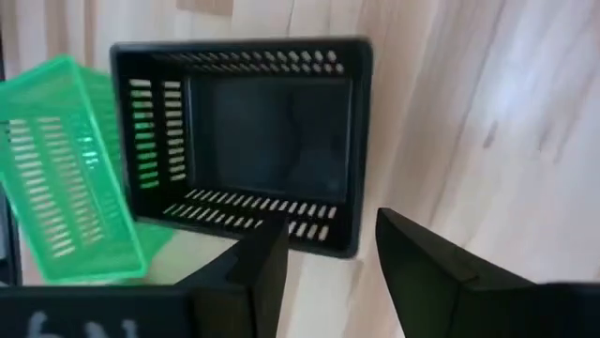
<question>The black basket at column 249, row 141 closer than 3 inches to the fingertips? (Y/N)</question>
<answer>N</answer>
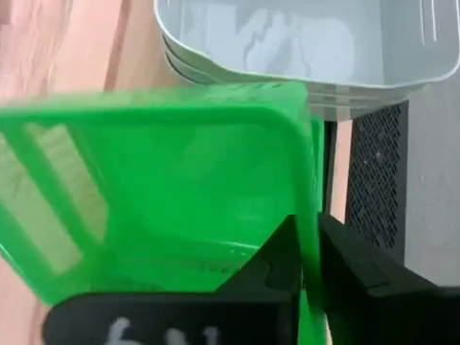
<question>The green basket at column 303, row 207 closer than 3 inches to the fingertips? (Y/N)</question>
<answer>Y</answer>
